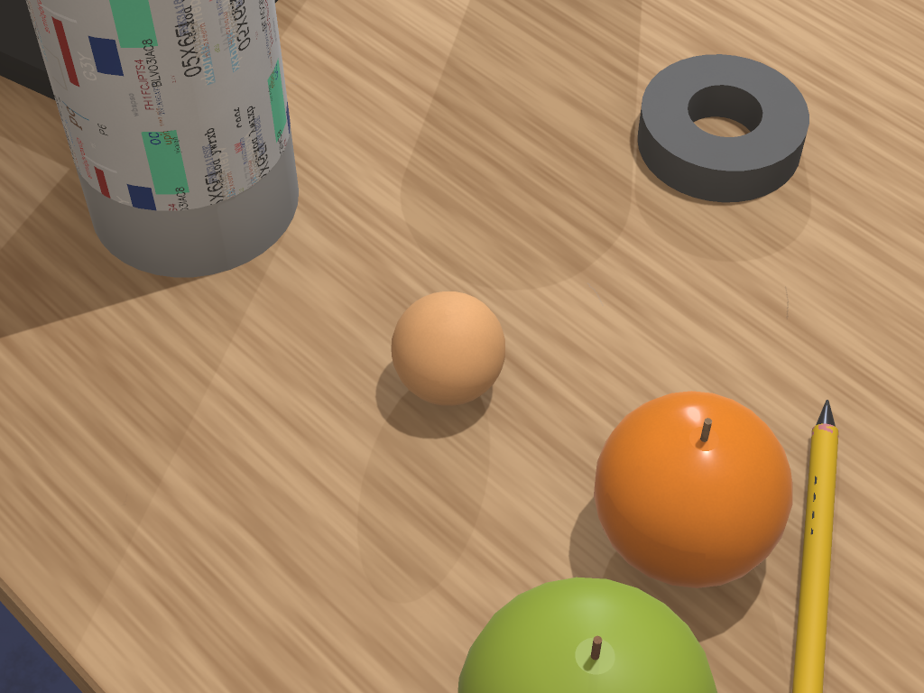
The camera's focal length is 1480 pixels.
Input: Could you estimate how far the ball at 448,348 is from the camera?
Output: Approximately 53.2 centimeters.
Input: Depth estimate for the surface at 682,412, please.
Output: Close to 48.8 centimeters.
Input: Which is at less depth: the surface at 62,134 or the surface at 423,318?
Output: I'd say the surface at 423,318.
